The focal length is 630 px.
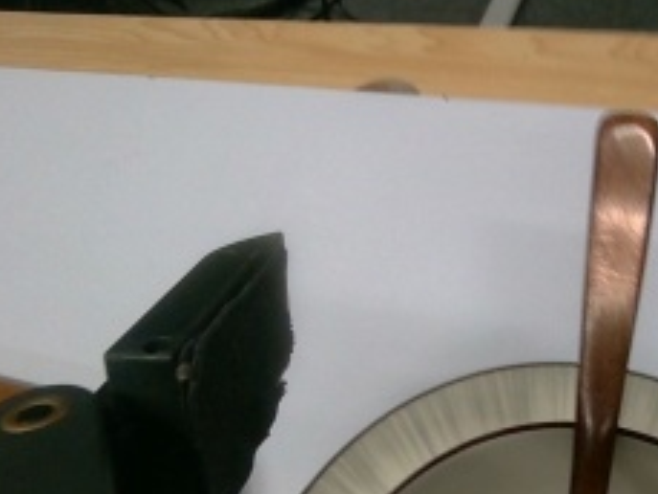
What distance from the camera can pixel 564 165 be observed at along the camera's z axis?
295mm

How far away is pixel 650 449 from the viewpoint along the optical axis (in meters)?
0.173

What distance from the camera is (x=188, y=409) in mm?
71

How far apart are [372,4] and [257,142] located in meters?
1.441

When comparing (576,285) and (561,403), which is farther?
(576,285)

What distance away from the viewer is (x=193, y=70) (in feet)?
1.533

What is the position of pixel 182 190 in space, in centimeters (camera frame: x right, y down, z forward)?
(-7.7, -3.0, 35.5)

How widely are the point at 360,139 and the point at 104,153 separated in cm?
15.5

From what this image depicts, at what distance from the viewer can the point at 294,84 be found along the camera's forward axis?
0.426 metres

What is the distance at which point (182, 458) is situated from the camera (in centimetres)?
7.2

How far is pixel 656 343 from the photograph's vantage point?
8.89 inches

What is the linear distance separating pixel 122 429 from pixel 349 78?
37.0cm

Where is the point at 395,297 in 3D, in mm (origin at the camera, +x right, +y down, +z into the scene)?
(30, 22, 273)

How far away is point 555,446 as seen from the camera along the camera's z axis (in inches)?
7.38

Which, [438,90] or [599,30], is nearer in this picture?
[438,90]

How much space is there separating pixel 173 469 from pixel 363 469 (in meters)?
0.137

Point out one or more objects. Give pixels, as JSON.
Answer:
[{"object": "brown spoon", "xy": [610, 320]}]

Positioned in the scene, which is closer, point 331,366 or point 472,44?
point 331,366
